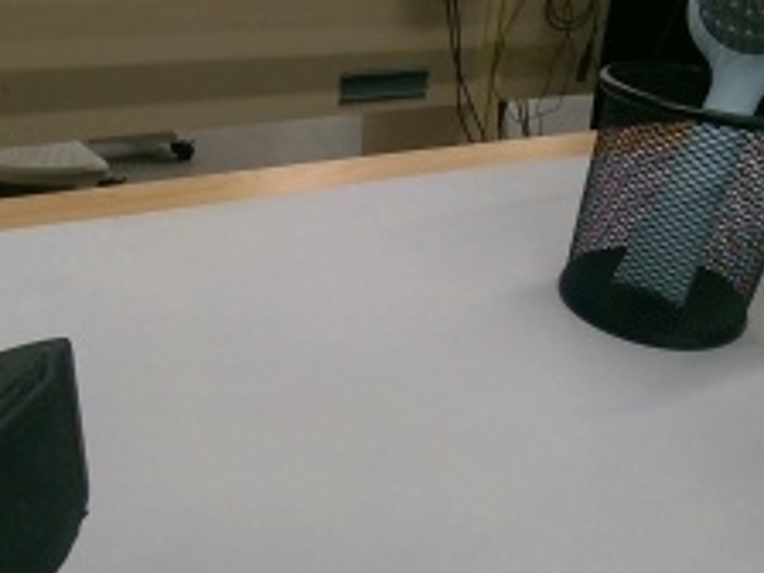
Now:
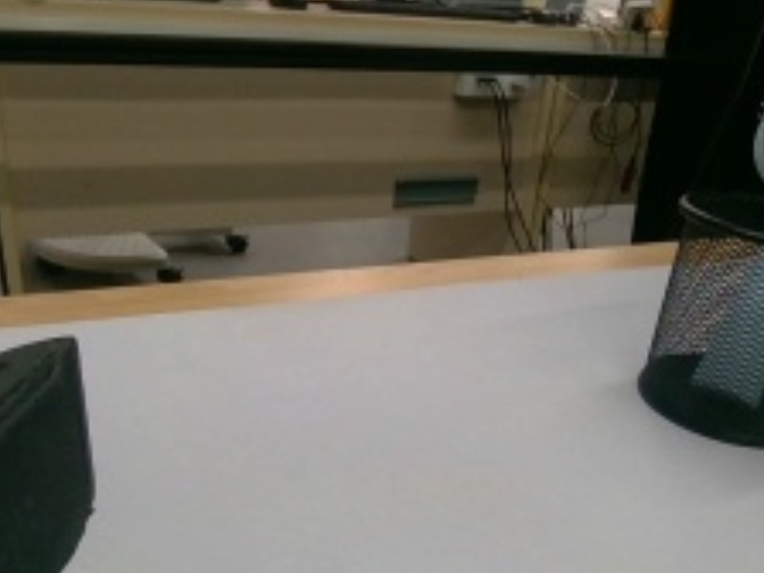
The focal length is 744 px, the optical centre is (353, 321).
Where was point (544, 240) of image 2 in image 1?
[499, 135]
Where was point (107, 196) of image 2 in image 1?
[29, 101]
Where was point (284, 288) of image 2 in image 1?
[186, 192]
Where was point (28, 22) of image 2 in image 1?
out of view
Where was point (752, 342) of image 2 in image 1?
[675, 233]
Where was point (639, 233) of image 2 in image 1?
[595, 124]
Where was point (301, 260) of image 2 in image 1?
[251, 165]
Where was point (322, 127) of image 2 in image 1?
[258, 19]
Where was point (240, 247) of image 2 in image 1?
[186, 153]
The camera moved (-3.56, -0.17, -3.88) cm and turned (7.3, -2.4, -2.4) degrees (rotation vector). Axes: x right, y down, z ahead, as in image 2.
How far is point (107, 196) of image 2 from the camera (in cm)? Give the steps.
Same point in image 1: (29, 101)
Lens distortion: small
Corrected for the turn = (29, 101) rotated by (-7.3, 2.4, 2.4) degrees = (81, 192)
Parallax in x = 81 − 107 = -26 px
Pixels from centre = 81 − 353 = -272 px
Depth = (focal length × move right − pixels from centre × move ahead) ÷ parallax = (744 × (-3.56) − (-272) × (-3.88)) ÷ (-26) = (-2648.64 − 1055.36) ÷ (-26) = -3704 ÷ (-26) = 142.5 cm
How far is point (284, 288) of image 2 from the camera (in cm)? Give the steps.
Same point in image 1: (186, 192)
Lens distortion: small
Corrected for the turn = (186, 192) rotated by (-7.3, 2.4, 2.4) degrees = (224, 283)
Parallax in x = 224 − 284 = -60 px
Pixels from centre = 224 − 353 = -129 px
Depth = (focal length × move right − pixels from centre × move ahead) ÷ parallax = (744 × (-3.56) − (-129) × (-3.88)) ÷ (-60) = (-2648.64 − 500.52) ÷ (-60) = -3149.16 ÷ (-60) = 52.5 cm
